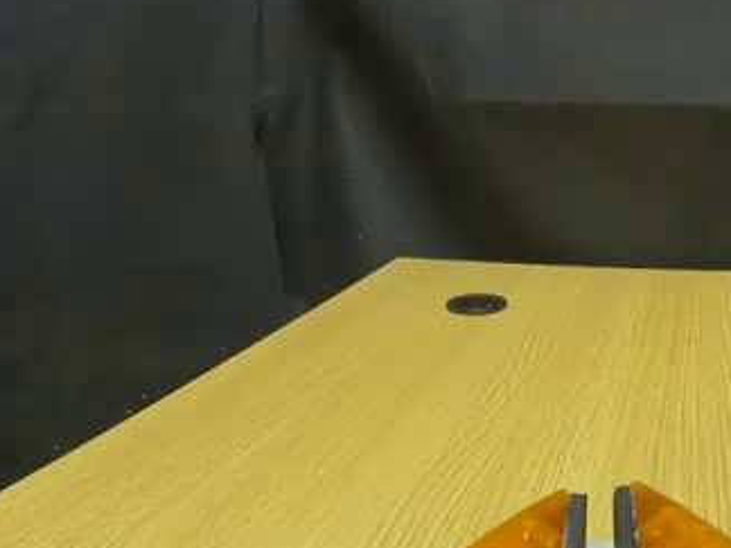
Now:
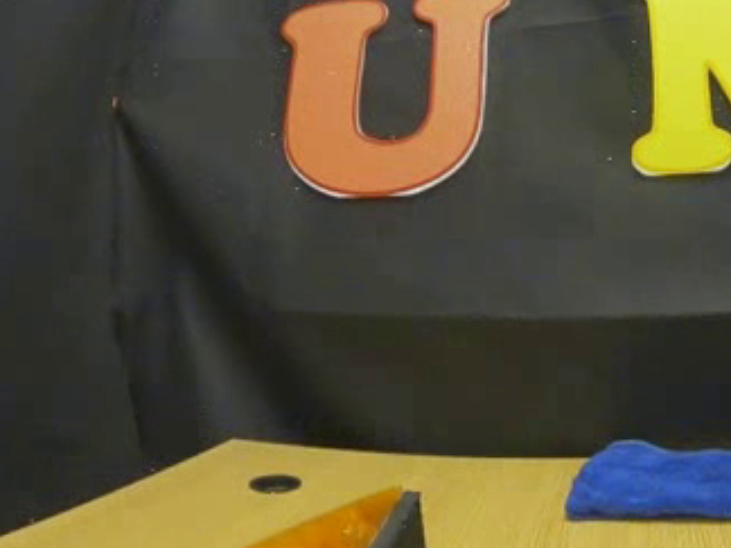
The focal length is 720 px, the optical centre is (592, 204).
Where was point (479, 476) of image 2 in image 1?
[707, 289]
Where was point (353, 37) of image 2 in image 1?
out of view
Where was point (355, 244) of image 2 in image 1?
[557, 26]
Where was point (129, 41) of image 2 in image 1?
out of view
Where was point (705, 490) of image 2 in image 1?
out of view
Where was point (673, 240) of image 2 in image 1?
out of view
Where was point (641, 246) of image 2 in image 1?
out of view
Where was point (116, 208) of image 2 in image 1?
[259, 3]
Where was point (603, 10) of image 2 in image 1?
out of view
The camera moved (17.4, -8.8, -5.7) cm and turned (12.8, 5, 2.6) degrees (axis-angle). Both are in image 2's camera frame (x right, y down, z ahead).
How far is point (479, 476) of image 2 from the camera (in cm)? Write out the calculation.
In image 1: (707, 289)
Lens distortion: too large to triangulate
Depth ~ 68.6 cm
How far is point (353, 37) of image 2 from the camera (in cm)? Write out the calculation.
In image 1: out of view, so can't triangulate
Depth ~ 87.4 cm
